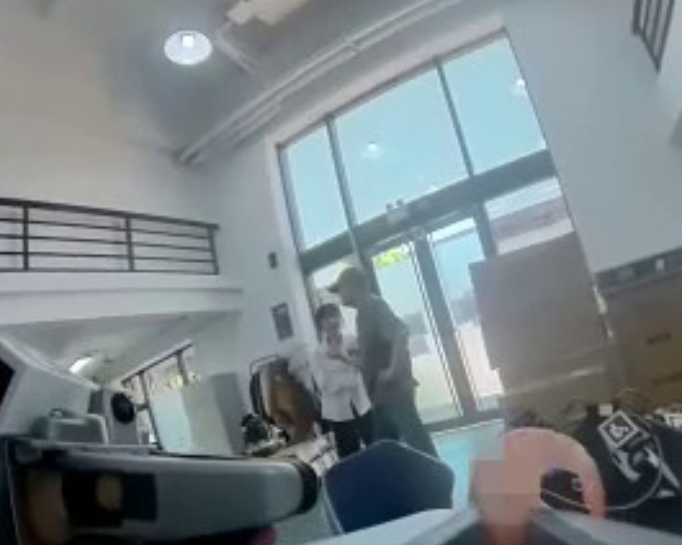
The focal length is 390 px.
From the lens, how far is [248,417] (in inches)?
167.10

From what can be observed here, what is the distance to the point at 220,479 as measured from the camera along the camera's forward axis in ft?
0.47

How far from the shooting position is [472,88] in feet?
13.86

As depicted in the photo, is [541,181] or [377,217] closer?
[541,181]

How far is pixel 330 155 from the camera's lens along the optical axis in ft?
17.56

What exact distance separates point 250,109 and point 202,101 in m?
1.00

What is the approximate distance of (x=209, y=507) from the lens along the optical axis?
137 millimetres

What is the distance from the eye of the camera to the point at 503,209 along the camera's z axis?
3.94 meters

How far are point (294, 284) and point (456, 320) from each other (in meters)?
2.14

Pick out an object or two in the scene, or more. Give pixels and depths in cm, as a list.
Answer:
- shrimp (518, 476): 9.5 cm

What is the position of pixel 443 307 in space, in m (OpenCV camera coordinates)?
(1.131, 0.384, 4.299)

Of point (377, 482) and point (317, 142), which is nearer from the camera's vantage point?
point (377, 482)

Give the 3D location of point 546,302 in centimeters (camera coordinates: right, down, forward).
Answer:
(124.1, 16.6, 215.1)

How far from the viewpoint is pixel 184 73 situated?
5.18 metres

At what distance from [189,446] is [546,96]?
618.7 centimetres

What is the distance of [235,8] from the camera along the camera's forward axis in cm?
417.0

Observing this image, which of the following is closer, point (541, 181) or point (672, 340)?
point (672, 340)

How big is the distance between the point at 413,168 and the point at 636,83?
2.64 meters
